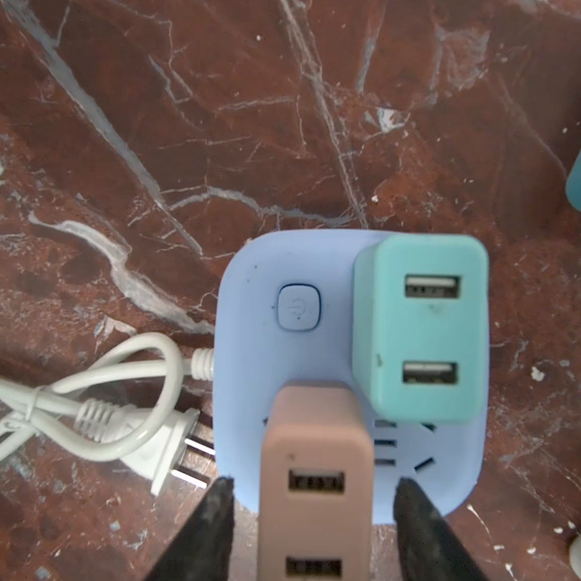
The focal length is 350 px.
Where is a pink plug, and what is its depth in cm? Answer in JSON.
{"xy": [318, 466], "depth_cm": 7.6}
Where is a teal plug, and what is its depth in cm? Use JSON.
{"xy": [421, 328], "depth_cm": 7.7}
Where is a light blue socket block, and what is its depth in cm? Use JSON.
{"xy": [246, 392], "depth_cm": 12.2}
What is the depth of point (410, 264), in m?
0.077
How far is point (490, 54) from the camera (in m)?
0.152
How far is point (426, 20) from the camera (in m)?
0.152
